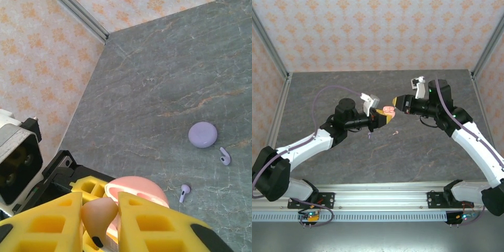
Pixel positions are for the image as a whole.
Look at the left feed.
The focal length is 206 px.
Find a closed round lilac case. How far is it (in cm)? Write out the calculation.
Position in the image: (202, 134)
Edge pixels: (193, 125), (212, 144)
Size in the image = √((212 - 193)² + (144 - 125)²) = 27 px
Real size ≈ 4.8 cm
Distance from the camera = focal length · real size / size in the image = 206 · 4.8 / 27 = 36.6 cm
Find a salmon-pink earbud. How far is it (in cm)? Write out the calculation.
Position in the image: (98, 212)
Edge pixels: (89, 234), (105, 197)
Size in the image = √((105 - 89)² + (234 - 197)²) = 40 px
Real size ≈ 1.6 cm
Distance from the camera = focal length · real size / size in the image = 206 · 1.6 / 40 = 8.2 cm
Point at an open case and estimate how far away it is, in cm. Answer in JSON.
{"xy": [140, 190], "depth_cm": 13.5}
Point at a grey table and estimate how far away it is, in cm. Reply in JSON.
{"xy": [183, 68], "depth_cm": 48.5}
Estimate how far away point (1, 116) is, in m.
0.17
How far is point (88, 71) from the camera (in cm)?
86.2
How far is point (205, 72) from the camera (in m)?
0.44
